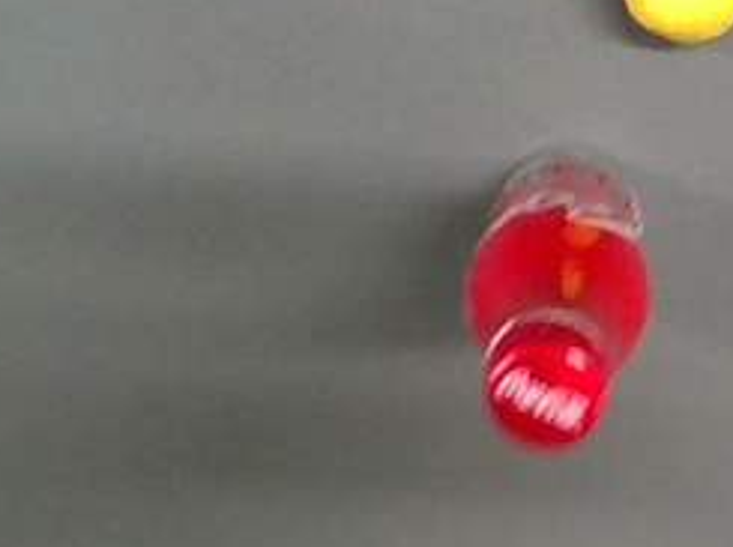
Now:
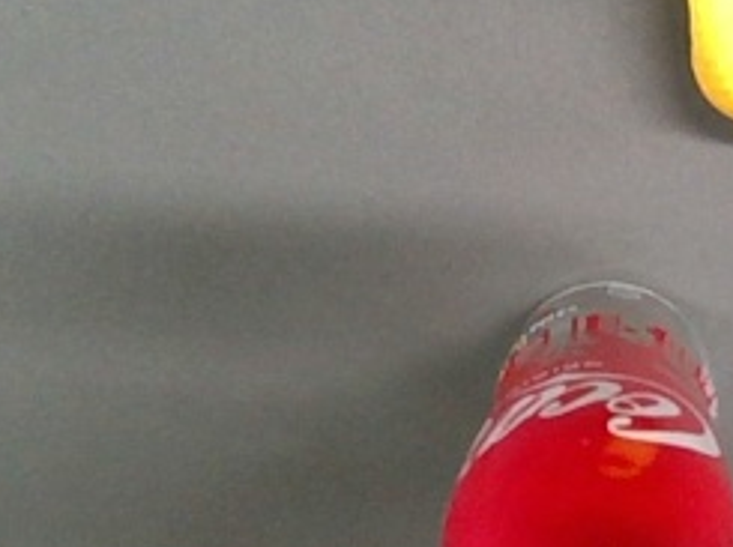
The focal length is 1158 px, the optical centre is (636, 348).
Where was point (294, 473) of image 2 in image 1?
[344, 287]
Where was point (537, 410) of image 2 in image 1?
[521, 212]
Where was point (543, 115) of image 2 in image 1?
[520, 28]
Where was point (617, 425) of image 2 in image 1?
[571, 217]
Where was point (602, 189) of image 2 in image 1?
[563, 82]
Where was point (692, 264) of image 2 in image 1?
[626, 135]
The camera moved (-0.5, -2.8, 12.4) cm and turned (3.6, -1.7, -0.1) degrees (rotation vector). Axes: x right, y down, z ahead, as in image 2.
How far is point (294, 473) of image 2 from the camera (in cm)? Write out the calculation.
In image 1: (344, 287)
Lens distortion: small
Corrected for the turn = (344, 287) rotated by (-3.6, 1.7, 0.1) degrees = (381, 360)
Shift in y = 360 - 473 = -113 px
Pixels from centre = 360 - 348 = 12 px
Depth = (focal length * move down - pixels from centre * move ahead) / shift = (1158 * (-2.8) - 12 * 12.4) / (-113) = (-3242.4 - 148.8) / (-113) = -3391.2 / (-113) = 30.0 cm
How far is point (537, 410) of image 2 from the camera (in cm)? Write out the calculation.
In image 1: (521, 212)
Lens distortion: small
Corrected for the turn = (521, 212) rotated by (-3.6, 1.7, 0.1) degrees = (556, 285)
Shift in y = 285 - 410 = -125 px
Pixels from centre = 285 - 348 = -63 px
Depth = (focal length * move down - pixels from centre * move ahead) / shift = (1158 * (-2.8) - (-63) * 12.4) / (-125) = (-3242.4 - (-781.2)) / (-125) = -2461.2 / (-125) = 19.7 cm
